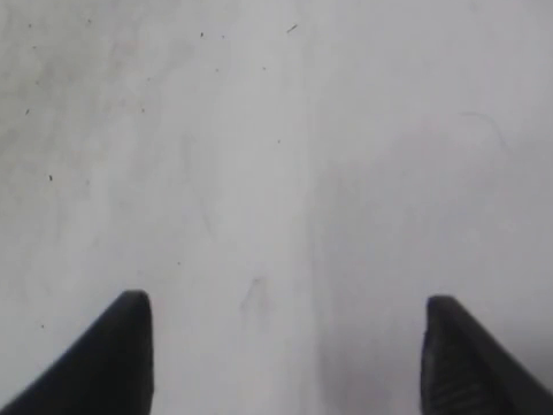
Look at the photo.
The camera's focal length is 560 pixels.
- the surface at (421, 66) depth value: 181 millimetres
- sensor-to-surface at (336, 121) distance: 187 millimetres
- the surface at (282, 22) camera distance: 206 millimetres
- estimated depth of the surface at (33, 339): 213 millimetres
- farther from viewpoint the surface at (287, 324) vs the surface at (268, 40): the surface at (268, 40)
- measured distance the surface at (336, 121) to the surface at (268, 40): 44 millimetres
